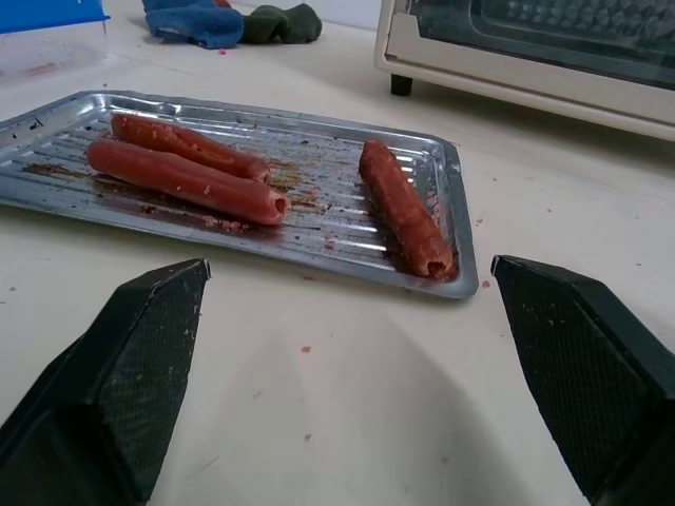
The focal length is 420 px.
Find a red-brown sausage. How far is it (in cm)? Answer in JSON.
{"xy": [425, 248], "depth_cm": 16.3}
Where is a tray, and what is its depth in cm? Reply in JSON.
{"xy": [333, 232], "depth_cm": 19.2}
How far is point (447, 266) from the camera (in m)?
0.163
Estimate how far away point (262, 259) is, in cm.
17.6
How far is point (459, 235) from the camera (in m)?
0.189
